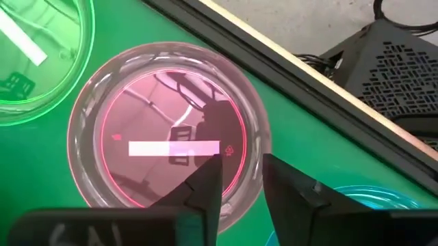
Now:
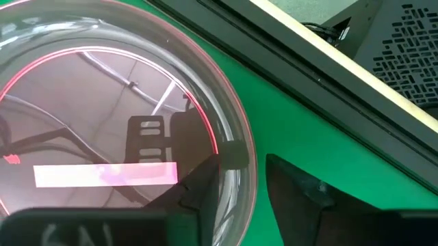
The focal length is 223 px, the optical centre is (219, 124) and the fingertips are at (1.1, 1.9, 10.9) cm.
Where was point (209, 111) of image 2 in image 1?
[239, 108]
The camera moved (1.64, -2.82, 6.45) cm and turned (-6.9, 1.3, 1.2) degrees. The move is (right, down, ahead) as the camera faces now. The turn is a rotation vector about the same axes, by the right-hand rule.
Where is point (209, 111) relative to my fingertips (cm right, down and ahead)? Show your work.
In image 1: (239, 108)
Lens distortion: small
Without the rotation = (239, 108) rotated by (6.9, -1.3, -1.2) degrees = (234, 80)
Shift in y = 80 - 111 = -31 px
Pixels from centre = 80 - 124 = -44 px
Depth = (focal length * move down - pixels from centre * move ahead) / shift = (223 * (-2.82) - (-44) * 6.45) / (-31) = (-628.86 - (-283.8)) / (-31) = -345.06 / (-31) = 11.1 cm
Right of the camera = (x - centre x) * depth / focal length = (209 - 219) * 11.1 / 223 = -0.5 cm
Down from the camera = (y - centre y) * depth / focal length = (111 - 124) * 11.1 / 223 = -0.6 cm
Offset = (right, down, depth) - fingertips = (-0.5, -0.6, 11.1) - (1.1, 1.9, 10.9) = (-1.6, -2.5, 0.2) cm
Between the fingers? no
